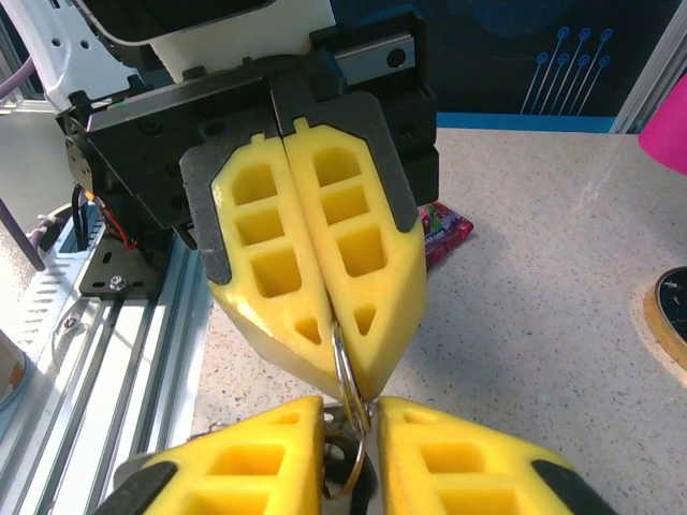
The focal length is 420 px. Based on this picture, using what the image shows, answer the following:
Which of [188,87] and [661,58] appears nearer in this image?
[188,87]

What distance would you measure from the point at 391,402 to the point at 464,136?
0.634 m

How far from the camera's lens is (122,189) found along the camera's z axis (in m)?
0.367

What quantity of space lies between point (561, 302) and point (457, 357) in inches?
5.53

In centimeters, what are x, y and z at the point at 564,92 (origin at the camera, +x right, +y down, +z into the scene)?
(38.3, -29.6, 72.9)

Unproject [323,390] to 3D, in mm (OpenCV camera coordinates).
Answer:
(-5, 29, 95)

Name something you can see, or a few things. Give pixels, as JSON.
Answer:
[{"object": "keyring", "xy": [346, 369]}]

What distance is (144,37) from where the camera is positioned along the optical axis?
3.82 inches

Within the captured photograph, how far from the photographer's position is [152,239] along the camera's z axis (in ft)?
1.369

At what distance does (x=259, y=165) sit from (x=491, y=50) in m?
0.689

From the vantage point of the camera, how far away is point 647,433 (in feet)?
1.087

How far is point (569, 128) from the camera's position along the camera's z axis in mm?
736

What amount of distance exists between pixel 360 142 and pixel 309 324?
4.6cm

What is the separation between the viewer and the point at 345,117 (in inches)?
4.16

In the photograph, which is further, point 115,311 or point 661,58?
point 661,58

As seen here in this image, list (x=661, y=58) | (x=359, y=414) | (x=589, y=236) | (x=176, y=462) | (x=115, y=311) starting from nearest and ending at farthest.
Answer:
(x=176, y=462) < (x=359, y=414) < (x=115, y=311) < (x=589, y=236) < (x=661, y=58)

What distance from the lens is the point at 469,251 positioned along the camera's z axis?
467 millimetres

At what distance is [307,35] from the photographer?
12.3cm
